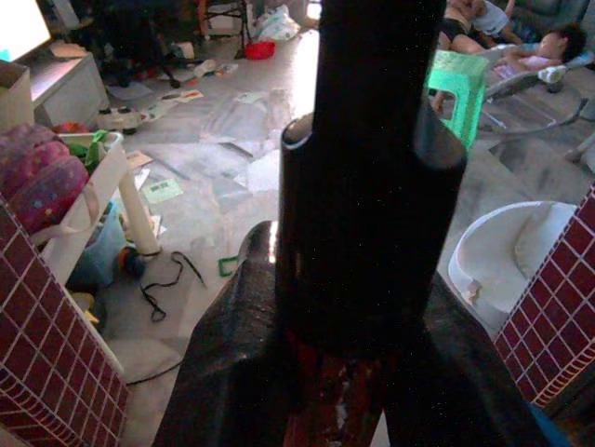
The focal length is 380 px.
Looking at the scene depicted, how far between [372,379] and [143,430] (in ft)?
2.985

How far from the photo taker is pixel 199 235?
49.31 inches

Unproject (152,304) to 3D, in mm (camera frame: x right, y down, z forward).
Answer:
(-404, 222, 1040)

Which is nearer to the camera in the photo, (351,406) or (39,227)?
(351,406)

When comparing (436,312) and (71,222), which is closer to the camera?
(436,312)

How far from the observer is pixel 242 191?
1.433 metres

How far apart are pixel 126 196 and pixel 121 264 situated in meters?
0.213

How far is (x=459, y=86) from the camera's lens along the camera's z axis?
1217mm

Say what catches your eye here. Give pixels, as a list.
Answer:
- handle (368,185)

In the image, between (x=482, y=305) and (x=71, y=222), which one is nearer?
(x=71, y=222)

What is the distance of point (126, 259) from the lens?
3.570ft

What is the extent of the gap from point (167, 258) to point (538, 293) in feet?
3.183

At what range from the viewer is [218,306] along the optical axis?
0.215ft

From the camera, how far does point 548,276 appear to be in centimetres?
69.9

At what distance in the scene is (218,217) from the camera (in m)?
1.319

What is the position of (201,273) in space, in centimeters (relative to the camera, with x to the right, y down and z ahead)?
(-29.2, 14.7, 112.5)

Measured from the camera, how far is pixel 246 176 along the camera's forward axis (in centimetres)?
150.3
